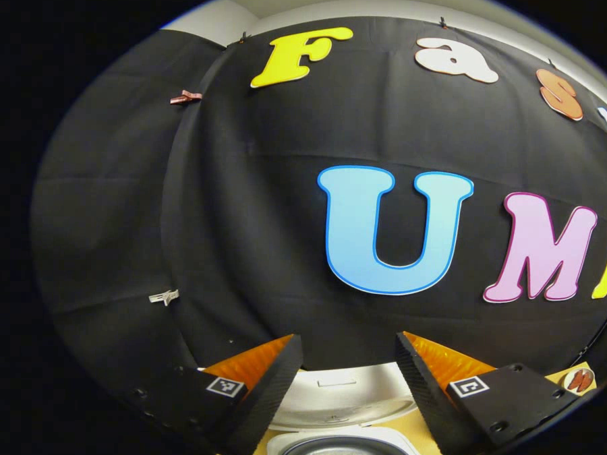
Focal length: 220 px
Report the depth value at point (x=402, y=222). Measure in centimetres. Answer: 38.8 cm
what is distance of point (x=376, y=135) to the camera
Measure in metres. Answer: 0.402 m
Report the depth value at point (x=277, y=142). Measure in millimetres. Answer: 490 mm
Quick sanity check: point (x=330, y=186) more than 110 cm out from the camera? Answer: nope
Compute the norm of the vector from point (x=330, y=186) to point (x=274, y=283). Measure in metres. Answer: 0.281 m
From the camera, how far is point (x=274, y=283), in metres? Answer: 0.492 m
